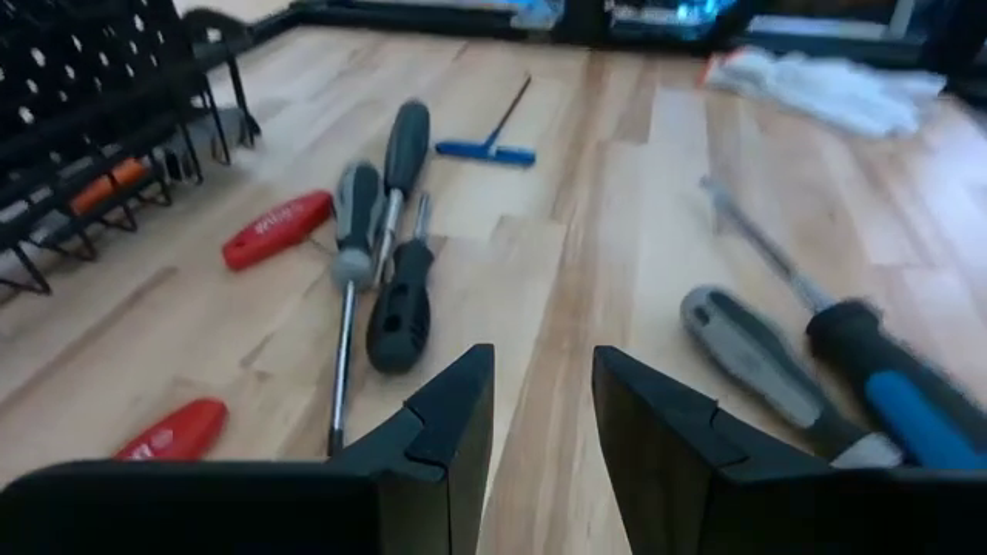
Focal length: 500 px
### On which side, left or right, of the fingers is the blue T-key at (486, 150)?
Left.

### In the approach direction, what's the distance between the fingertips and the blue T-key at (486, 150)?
30.5 centimeters.

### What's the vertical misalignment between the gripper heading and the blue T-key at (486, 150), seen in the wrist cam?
1.9 centimeters up.

